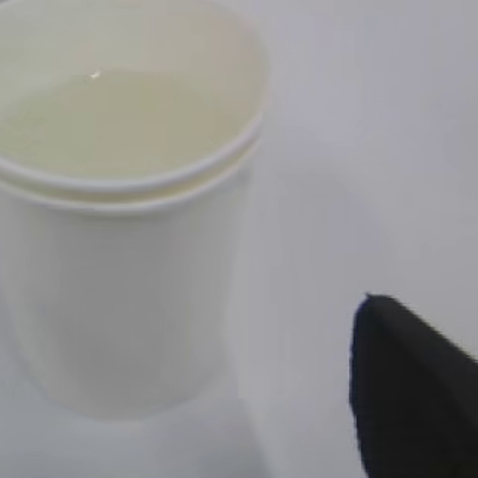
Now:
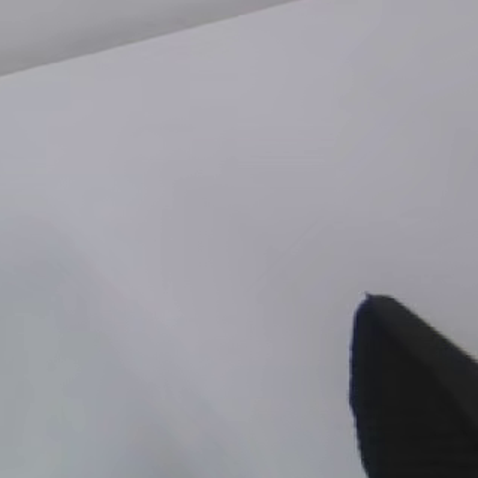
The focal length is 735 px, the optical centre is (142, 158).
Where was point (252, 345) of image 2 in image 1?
out of view
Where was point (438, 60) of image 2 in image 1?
out of view
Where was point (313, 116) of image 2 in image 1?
out of view
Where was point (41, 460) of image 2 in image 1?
[297, 380]
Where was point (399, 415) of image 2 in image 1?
on the gripper
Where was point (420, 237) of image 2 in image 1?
out of view
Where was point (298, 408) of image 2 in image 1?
out of view
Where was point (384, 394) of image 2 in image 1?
on the gripper
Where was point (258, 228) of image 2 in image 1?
out of view
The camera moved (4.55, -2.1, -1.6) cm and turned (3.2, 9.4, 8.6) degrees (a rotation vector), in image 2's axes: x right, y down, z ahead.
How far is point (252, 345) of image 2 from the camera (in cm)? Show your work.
Match in image 1: out of view, so can't triangulate
Depth by eye ≈ 23.5 cm
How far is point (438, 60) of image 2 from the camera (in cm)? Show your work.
Match in image 1: out of view, so can't triangulate
Depth by eye ≈ 38.3 cm
